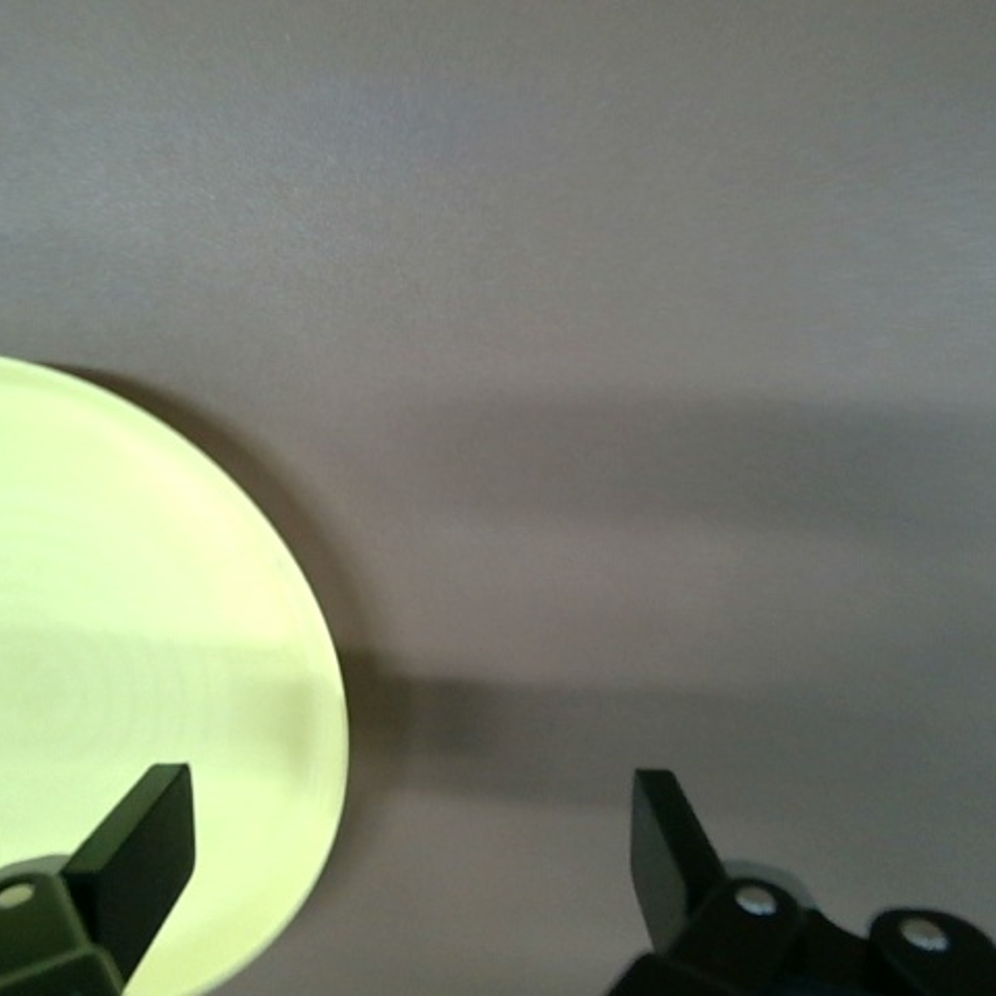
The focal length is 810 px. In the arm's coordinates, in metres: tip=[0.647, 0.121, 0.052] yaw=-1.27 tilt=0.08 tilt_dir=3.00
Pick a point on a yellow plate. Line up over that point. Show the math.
Yellow plate: pixel (57, 606)
Spot straight below the gripper: (438, 689)
Gap right in the image ~ -0.099 m
Gap up in the image ~ 0.024 m
Image right, in the arm's axes = (cos(yaw), sin(yaw)) = (cos(-1.27), sin(-1.27)) = (0.296, -0.955)
Image up, in the arm's axes = (-sin(yaw), cos(yaw)) = (0.955, 0.296)
Move = gap right * image right + gap up * image up = -0.099 * (0.296, -0.955) + 0.024 * (0.955, 0.296) = (-0.006, 0.102) m
Target = tip + move = (0.647, 0.121) + (-0.006, 0.102) = (0.641, 0.223) m
Distance to move = sqrt((-0.006)**2 + 0.102**2) = 0.102 m
Lined up before moving (within 0.02 m)? 0.102 >= 0.02, so no
